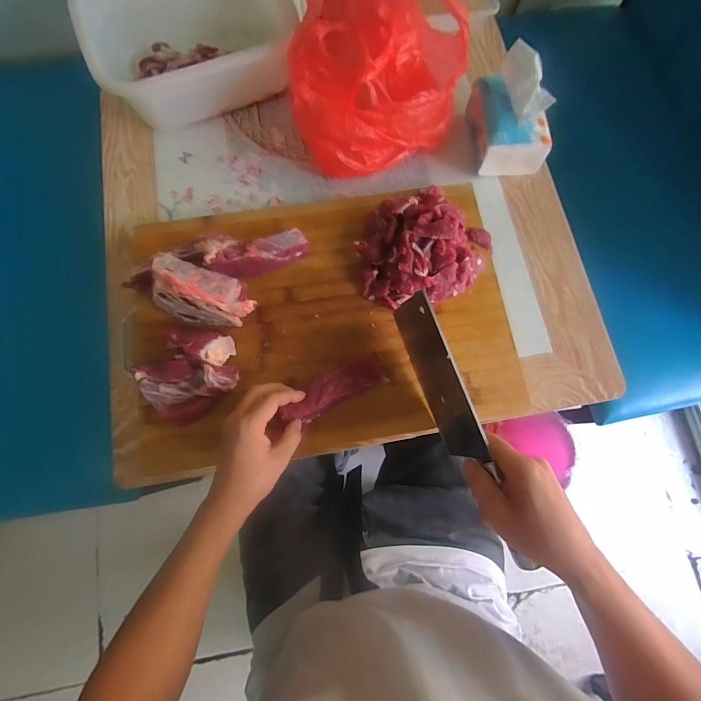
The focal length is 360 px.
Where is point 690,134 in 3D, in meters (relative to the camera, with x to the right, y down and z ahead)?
(0.988, -0.627, 1.061)

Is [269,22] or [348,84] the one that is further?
[269,22]

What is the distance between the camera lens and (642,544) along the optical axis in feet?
3.981

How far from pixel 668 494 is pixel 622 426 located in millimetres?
232

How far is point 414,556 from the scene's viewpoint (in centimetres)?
48.0

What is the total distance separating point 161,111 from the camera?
0.544m

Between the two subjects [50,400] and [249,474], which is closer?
[249,474]

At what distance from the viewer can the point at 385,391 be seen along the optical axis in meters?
0.473

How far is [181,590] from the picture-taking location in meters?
0.344

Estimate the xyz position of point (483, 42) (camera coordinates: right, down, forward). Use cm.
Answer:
(24.1, -55.5, 65.8)

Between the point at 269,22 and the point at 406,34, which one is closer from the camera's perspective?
the point at 406,34

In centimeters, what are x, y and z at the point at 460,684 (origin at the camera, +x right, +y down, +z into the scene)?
(8.7, 26.4, 28.9)

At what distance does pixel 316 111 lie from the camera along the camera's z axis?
0.495 meters

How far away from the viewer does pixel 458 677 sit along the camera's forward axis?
0.295 m

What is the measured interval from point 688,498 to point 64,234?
7.844 ft

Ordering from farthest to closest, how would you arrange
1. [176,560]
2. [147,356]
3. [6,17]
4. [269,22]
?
[6,17] → [269,22] → [147,356] → [176,560]

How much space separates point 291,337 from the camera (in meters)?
0.485

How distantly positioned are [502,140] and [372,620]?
62.0cm

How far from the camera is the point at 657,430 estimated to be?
4.002 feet

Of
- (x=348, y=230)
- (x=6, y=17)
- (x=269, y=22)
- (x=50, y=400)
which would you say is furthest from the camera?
(x=50, y=400)

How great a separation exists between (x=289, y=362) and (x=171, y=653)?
30.7cm

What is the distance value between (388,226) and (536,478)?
346 millimetres

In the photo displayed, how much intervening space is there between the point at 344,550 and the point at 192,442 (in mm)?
245
